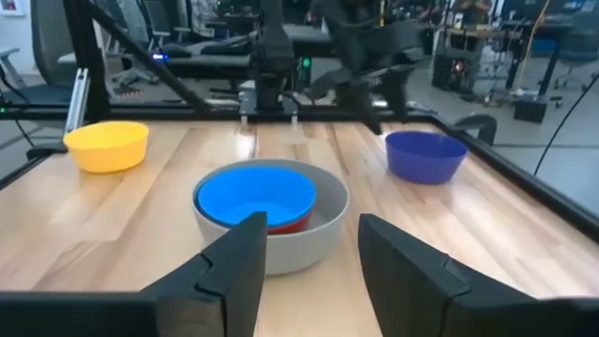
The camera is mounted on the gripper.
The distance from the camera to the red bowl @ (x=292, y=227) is 31.3 cm.
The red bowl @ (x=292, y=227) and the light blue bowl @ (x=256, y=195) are 10.7 cm apart.
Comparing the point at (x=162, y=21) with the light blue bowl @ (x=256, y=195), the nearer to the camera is the light blue bowl @ (x=256, y=195).
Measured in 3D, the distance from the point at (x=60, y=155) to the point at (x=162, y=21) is 419.2 cm.
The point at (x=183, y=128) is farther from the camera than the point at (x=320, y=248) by 35.6 cm.
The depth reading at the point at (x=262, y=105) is 74.2 cm.
